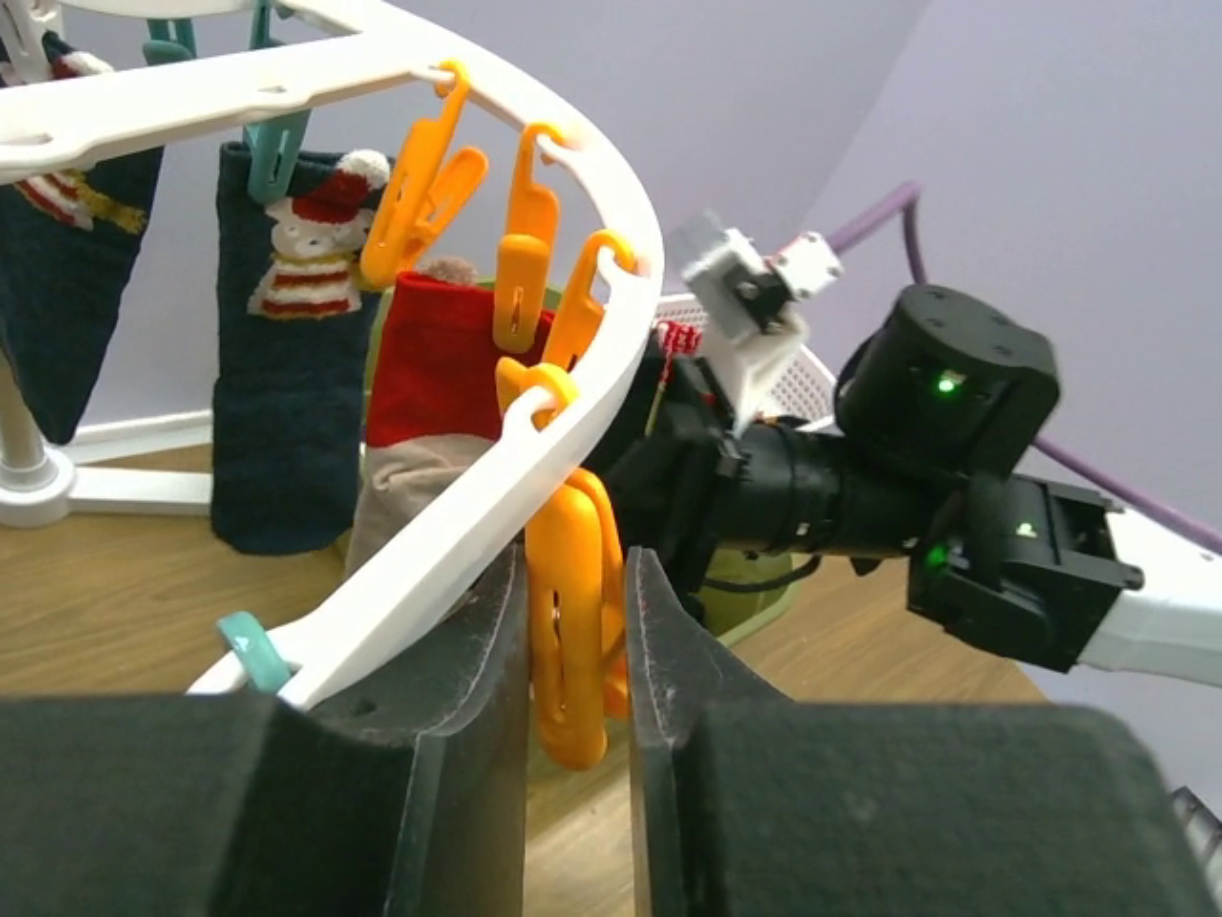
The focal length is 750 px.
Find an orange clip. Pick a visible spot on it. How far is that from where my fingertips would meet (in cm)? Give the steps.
Where the fingertips would meet: at (584, 562), depth ~ 14.9 cm
Orange clip: at (524, 256), depth ~ 22.2 cm
Forward = object depth - fingertip depth = 22.2 - 14.9 = 7.3 cm
Right of the fingertips ~ -2.1 cm
Down from the fingertips ~ -8.1 cm
Straight-line distance = sqrt(forward**2 + right**2 + down**2) = sqrt(7.3**2 + (-2.1)**2 + (-8.1)**2) = 11.1 cm
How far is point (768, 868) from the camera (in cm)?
3.0
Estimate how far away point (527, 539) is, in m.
0.133
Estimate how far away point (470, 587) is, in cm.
12.0
